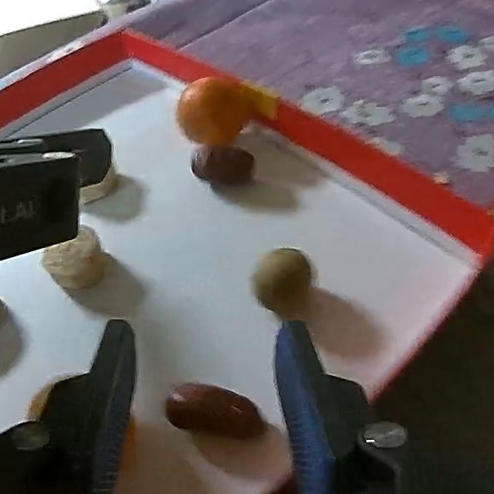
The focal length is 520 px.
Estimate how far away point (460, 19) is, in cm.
31.5
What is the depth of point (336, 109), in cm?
27.7
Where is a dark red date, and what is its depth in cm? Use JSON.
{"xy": [213, 410], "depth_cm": 15.3}
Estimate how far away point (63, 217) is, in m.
0.109
